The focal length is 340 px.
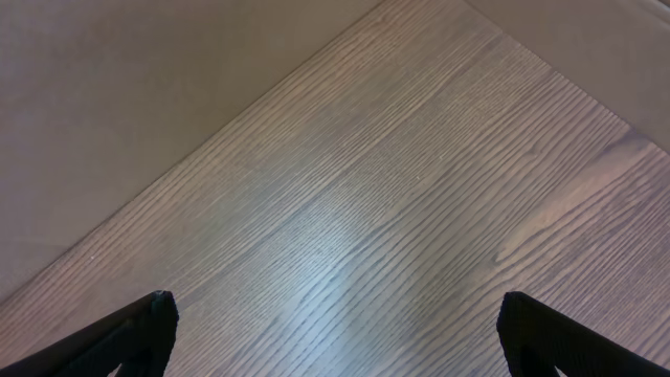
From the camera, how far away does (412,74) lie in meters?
0.489

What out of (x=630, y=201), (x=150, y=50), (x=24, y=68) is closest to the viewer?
(x=24, y=68)

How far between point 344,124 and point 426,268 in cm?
22.1

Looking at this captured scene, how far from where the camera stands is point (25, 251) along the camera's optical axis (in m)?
0.412

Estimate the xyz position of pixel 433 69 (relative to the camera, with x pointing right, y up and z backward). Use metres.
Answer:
(0.147, 0.169, -0.488)

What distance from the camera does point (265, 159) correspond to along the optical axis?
1.552 ft

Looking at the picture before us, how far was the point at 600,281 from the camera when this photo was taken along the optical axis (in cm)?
39.1

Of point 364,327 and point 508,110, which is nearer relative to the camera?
point 364,327

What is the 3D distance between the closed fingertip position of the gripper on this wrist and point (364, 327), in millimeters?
336

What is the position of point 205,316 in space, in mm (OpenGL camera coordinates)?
(-158, -162, -422)

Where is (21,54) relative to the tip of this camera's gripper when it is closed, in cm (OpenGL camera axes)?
(-23.8, 13.6, -16.4)

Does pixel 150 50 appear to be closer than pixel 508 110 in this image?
Yes

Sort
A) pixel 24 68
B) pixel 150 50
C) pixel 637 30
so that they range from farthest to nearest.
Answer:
pixel 637 30, pixel 150 50, pixel 24 68

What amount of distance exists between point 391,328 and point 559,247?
22.5 centimetres

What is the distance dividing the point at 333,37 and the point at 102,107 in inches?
12.80

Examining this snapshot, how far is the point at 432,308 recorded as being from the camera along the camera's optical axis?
40.0 cm

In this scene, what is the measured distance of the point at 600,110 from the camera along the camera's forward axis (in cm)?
44.8

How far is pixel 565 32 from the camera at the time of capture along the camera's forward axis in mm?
430

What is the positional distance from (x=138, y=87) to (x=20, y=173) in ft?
0.462

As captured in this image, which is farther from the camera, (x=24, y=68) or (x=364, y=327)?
(x=364, y=327)

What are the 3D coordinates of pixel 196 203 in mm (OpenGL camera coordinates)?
(-186, -23, -465)

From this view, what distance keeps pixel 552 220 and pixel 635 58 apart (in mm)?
207

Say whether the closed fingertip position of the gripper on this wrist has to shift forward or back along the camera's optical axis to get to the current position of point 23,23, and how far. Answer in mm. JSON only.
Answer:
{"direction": "forward", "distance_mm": 151}

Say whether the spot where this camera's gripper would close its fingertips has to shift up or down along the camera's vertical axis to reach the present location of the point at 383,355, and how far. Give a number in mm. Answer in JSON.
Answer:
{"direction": "down", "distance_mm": 160}

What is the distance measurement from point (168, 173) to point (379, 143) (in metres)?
0.301

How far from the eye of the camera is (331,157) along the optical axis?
0.465 metres

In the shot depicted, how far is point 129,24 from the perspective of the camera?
0.296 meters
